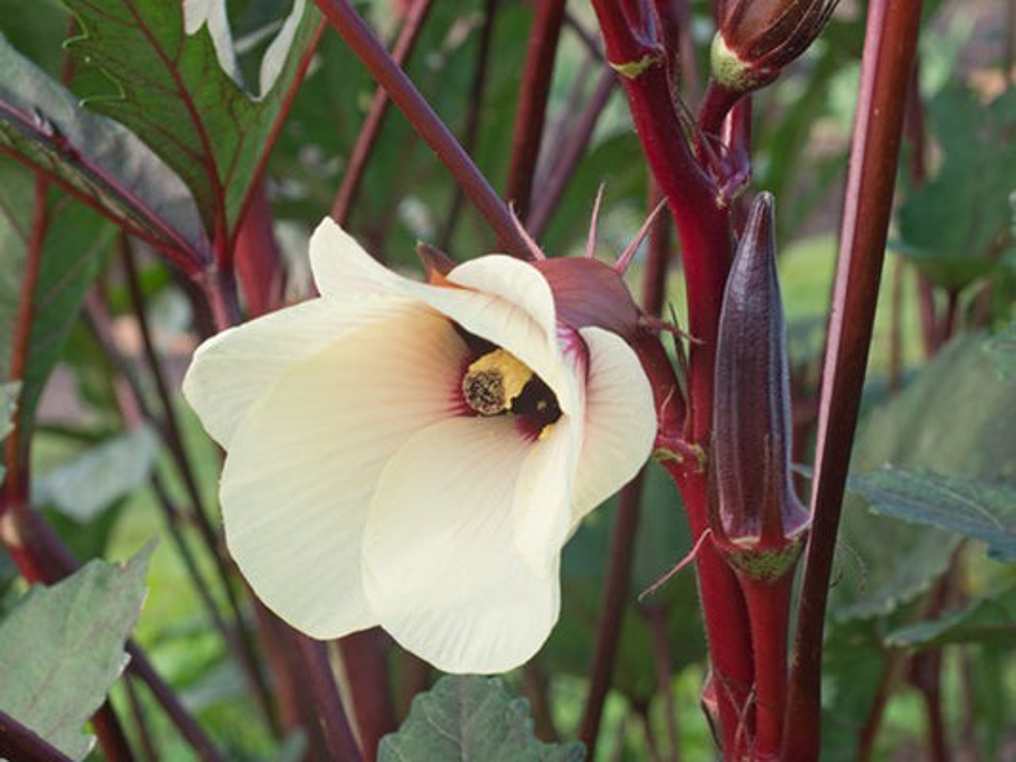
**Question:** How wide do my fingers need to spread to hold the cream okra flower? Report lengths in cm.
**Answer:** The estimated width of the cream okra flower is 8.3 cm.

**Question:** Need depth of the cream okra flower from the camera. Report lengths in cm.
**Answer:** The cream okra flower lies at roughly 47.4 cm from the camera.

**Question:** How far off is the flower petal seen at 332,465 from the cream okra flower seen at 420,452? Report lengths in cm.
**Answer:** The estimated distance from the flower petal seen at 332,465 to the cream okra flower seen at 420,452 is 1.7 cm.

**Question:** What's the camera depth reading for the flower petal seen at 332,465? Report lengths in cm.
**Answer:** The flower petal seen at 332,465 appears at a camera distance of 47.6 cm.

